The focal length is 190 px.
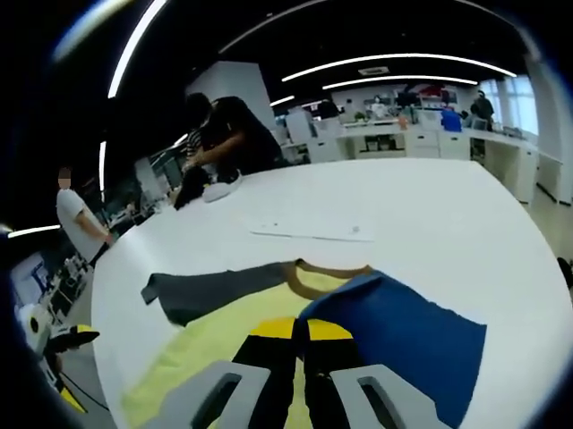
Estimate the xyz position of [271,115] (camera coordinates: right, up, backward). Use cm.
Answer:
(-43.6, 203.2, -296.2)

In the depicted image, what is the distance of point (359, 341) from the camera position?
15.0cm

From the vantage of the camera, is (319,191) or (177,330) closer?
(177,330)

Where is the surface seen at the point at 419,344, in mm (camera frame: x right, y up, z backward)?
(117, -111, -127)

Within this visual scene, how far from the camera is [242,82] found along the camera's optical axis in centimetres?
236.8

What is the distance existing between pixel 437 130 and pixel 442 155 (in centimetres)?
29.5

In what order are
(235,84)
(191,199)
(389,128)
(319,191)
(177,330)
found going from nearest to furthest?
(177,330) < (319,191) < (191,199) < (389,128) < (235,84)

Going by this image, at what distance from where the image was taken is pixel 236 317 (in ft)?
0.797

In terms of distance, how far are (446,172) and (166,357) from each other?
2.774ft

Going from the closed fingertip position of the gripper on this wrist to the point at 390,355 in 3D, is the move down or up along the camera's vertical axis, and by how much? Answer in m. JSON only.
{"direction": "down", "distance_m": 0.061}

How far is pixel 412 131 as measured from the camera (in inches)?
58.71

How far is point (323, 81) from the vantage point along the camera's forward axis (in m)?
3.893

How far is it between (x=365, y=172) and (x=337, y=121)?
1695 mm

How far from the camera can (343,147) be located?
2.151m

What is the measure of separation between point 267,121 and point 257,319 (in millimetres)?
3350

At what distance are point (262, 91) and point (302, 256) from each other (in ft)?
11.542

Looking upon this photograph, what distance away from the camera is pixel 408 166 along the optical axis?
1.927ft

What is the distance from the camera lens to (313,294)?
0.255m

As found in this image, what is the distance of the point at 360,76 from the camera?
3494 mm

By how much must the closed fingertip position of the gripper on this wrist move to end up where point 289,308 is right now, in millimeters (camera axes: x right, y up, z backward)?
(-20, -54, -114)

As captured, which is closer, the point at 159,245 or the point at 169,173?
the point at 159,245

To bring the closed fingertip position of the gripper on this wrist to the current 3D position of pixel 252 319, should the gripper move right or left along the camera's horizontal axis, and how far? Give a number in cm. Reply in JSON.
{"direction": "left", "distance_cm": 7.2}

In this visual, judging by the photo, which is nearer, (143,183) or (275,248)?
(275,248)

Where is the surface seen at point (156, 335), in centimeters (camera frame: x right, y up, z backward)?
(-25.1, -19.3, -23.1)

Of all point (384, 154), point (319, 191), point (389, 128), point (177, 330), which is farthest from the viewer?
point (384, 154)

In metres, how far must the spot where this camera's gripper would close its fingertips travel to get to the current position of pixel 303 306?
0.123

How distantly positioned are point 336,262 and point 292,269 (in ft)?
0.244
